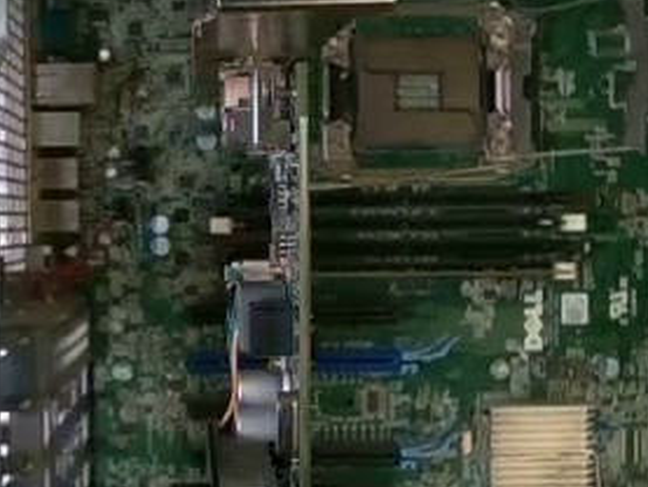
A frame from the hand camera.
the surface at (178, 387) to the surface at (578, 448) straight line - 17.3 centimetres
lens-to-surface at (419, 382) distance - 41.0 centimetres
the surface at (178, 387) camera distance - 39.8 centimetres
the surface at (26, 354) distance from lens - 28.4 centimetres
measured depth of the surface at (59, 460) - 31.8 centimetres
lens-to-surface at (160, 64) distance - 39.4 centimetres
camera depth of the surface at (578, 448) - 41.3 centimetres
